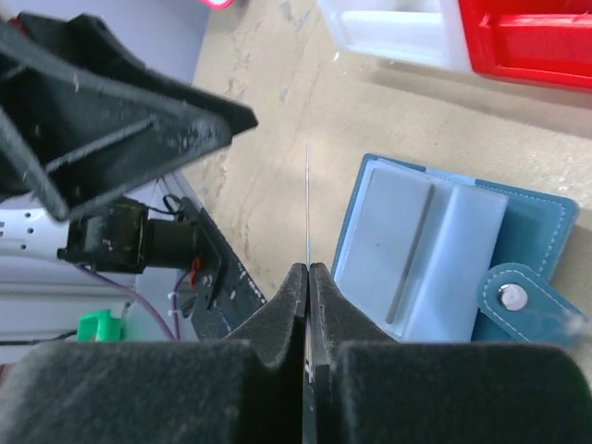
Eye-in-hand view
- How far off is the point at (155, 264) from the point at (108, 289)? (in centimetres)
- 42.1 cm
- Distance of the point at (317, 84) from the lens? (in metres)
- 0.351 m
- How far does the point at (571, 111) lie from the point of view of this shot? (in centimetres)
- 17.2 cm
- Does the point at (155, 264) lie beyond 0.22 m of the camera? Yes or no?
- Yes
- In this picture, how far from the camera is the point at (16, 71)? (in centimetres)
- 17.1 cm
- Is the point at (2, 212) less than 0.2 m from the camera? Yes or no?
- No
